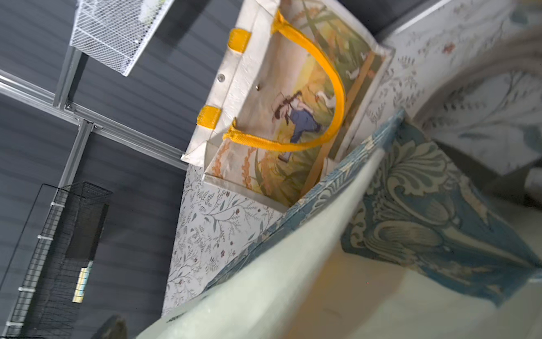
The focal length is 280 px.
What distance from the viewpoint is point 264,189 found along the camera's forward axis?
471 millimetres

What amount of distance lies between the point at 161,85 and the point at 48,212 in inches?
18.46

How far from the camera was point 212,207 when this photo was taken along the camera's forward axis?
0.790 meters

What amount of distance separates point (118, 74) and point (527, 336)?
31.99 inches

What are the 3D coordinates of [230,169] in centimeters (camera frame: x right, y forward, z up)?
(-6.5, 42.0, 0.0)

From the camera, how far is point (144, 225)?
2.861ft

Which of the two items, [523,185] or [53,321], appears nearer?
[523,185]

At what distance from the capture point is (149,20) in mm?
416

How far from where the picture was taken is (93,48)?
0.454m

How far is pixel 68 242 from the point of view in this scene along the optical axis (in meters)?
0.685

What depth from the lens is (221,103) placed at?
0.495m

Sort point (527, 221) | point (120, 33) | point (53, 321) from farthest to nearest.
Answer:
point (53, 321) > point (120, 33) > point (527, 221)

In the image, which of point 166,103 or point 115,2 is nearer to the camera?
point 115,2

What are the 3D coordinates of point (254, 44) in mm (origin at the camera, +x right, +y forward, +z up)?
(-34, 507, 213)

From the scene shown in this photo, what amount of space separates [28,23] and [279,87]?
58.5 centimetres

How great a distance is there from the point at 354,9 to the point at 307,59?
17.0 cm

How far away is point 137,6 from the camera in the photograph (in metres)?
0.412

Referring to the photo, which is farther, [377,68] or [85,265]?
[85,265]

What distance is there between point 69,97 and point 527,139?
990 mm

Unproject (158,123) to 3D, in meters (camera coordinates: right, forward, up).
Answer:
(-0.376, 0.864, 0.143)

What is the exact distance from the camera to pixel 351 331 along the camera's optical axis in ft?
0.316

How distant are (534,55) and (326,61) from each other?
0.222m

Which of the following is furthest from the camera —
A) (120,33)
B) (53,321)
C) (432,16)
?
(53,321)
